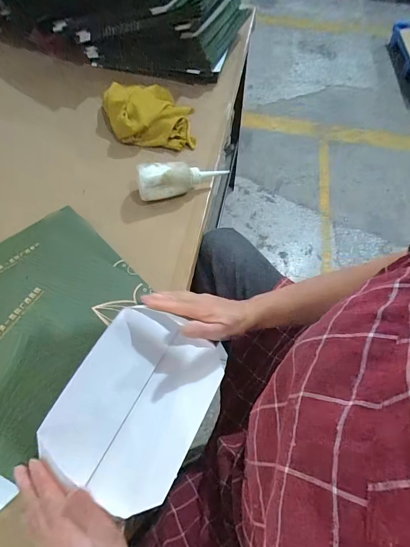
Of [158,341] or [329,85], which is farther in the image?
[329,85]

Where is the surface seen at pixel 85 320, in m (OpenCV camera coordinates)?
(-0.162, 0.064, 0.422)

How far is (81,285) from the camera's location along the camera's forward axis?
440mm

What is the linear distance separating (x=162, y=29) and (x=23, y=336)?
708 millimetres

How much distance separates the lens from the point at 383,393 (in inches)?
5.47

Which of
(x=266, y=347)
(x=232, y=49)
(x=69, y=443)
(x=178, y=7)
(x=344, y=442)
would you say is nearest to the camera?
(x=344, y=442)

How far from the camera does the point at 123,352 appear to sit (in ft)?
1.302

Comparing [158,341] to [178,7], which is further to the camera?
[178,7]

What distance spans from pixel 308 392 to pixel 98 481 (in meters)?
0.276

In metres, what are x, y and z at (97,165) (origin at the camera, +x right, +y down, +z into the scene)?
(-0.226, -0.228, 0.653)

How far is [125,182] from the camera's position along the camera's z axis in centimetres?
64.3

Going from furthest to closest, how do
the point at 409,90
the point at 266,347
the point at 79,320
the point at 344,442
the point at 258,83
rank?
the point at 258,83 → the point at 409,90 → the point at 266,347 → the point at 79,320 → the point at 344,442

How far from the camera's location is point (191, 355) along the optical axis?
0.426 meters

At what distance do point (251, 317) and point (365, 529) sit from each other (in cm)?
29.5

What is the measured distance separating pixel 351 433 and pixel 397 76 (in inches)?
113.87

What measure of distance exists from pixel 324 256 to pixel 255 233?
334 mm

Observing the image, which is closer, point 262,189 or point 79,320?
point 79,320

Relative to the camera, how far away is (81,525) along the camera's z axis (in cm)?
28.2

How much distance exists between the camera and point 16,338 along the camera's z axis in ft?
1.249

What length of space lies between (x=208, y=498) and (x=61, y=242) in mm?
402

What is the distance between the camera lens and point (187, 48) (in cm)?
72.6

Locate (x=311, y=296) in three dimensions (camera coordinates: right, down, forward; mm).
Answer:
(141, 30, 409)

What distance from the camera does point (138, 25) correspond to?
693mm
